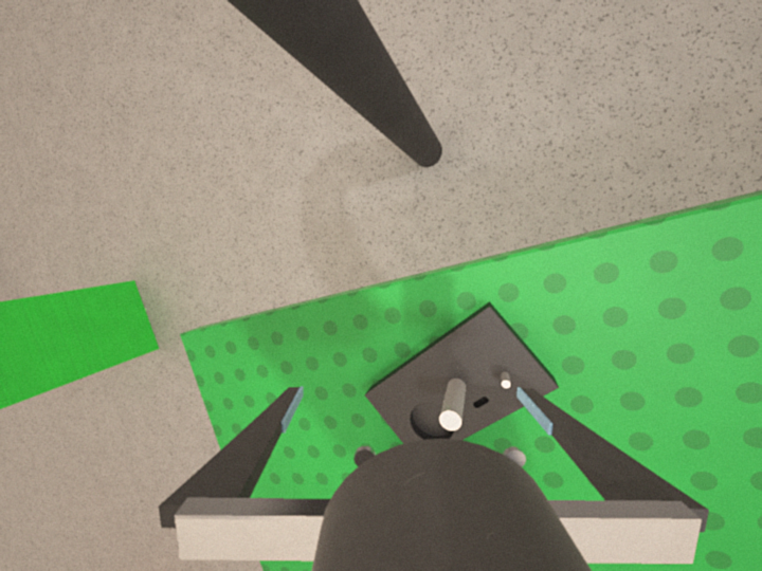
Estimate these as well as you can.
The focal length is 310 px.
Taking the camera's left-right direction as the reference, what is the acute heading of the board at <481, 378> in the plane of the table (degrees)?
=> 42°
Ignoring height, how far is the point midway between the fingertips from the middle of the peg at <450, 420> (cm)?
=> 4 centimeters
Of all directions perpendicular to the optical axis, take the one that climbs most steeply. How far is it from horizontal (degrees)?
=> 22°
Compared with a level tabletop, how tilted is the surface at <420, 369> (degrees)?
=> 0°
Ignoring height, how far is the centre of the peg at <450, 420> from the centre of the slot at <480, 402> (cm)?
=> 2 centimeters
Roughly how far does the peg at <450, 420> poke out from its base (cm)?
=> 4 centimeters
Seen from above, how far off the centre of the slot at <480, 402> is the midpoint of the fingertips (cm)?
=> 6 centimeters
